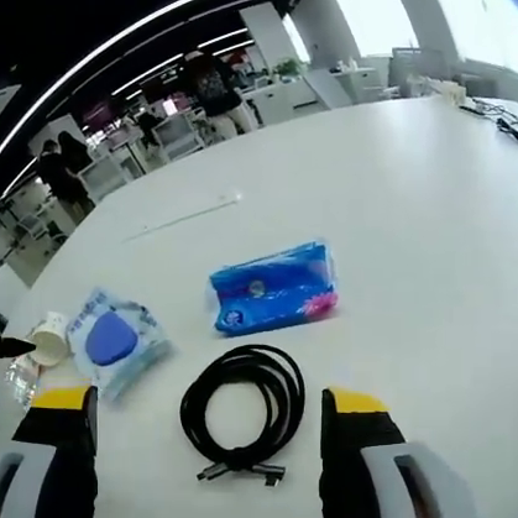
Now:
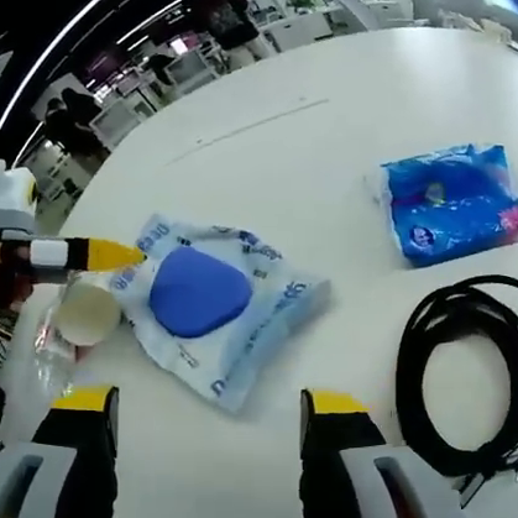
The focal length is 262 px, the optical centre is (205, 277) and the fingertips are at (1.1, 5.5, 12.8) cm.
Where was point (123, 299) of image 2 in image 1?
[71, 339]
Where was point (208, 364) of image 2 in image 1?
[104, 379]
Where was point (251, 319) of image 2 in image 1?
[130, 358]
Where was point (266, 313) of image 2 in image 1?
[137, 356]
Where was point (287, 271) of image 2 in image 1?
[153, 333]
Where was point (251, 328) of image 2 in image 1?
[128, 363]
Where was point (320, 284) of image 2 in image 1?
[162, 342]
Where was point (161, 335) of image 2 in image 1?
[88, 362]
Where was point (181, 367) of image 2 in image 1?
[93, 381]
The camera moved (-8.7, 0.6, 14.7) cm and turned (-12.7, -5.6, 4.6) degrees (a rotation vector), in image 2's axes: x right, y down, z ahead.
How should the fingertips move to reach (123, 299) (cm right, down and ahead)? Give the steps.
Match in image 1: (71, 339)
Lens distortion: too large to triangulate
Depth by eye ≈ 27.1 cm
Right of the camera ≈ -8.9 cm
Down from the camera ≈ 2.5 cm
From the fingertips = (right, down, depth) - fingertips = (-8.9, 2.5, 27.1) - (1.1, 5.5, 12.8) = (-10.0, -3.0, 14.3) cm
If I closed now, would that point be between the fingertips? no
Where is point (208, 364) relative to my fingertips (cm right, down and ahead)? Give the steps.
Match in image 1: (104, 379)
Lens distortion: too large to triangulate
Depth by eye ≈ 17.4 cm
Right of the camera ≈ 0.2 cm
Down from the camera ≈ 6.0 cm
From the fingertips = (right, down, depth) - fingertips = (0.2, 6.0, 17.4) - (1.1, 5.5, 12.8) = (-0.9, 0.5, 4.6) cm
If I closed now, would that point be between the fingertips? no
